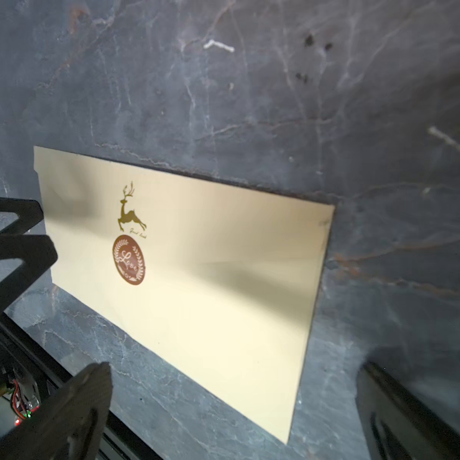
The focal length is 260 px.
| lateral correction for the cream envelope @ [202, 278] | left |
| gripper-frame up/down to the cream envelope | up: 0.9 cm |
| the cream envelope ahead of fingertips along the gripper's axis | 4.4 cm |
